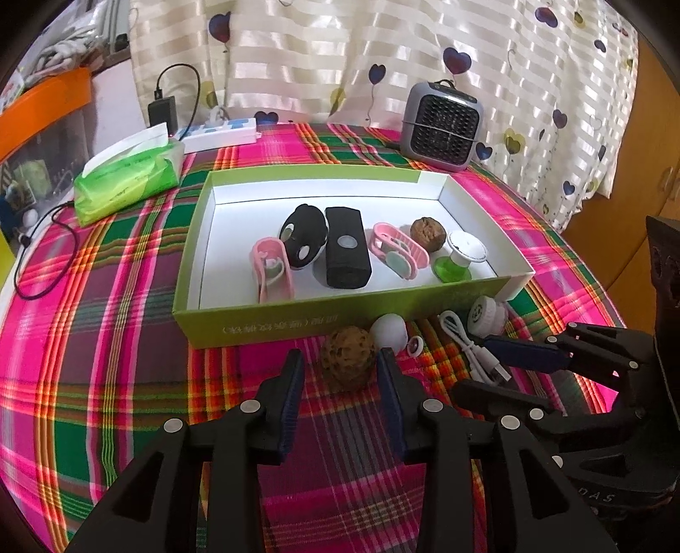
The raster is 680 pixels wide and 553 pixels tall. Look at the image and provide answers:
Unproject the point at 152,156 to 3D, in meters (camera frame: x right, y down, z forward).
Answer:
(-0.205, -0.144, 0.203)

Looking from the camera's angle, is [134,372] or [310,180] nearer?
[134,372]

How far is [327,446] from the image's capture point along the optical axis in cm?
10.9

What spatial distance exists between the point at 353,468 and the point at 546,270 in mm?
285

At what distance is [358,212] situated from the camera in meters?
0.194

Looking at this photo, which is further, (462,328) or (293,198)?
(293,198)

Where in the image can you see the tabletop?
(106, 340)

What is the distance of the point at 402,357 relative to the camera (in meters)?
0.145

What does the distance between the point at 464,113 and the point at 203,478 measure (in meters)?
0.465

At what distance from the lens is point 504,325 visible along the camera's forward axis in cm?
14.4

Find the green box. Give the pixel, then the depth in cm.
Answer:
(297, 323), 13.0 cm

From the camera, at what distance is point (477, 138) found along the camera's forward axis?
1.028ft

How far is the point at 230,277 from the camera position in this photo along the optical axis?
16.4 cm

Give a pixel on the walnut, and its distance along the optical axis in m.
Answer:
(348, 359), 0.117 m

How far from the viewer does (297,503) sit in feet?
0.288

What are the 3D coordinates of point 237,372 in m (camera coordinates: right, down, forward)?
(-0.054, 0.044, 0.125)

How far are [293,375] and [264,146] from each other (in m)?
0.347

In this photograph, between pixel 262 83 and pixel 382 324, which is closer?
pixel 382 324

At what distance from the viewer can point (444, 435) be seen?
62mm

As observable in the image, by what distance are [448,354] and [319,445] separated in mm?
94
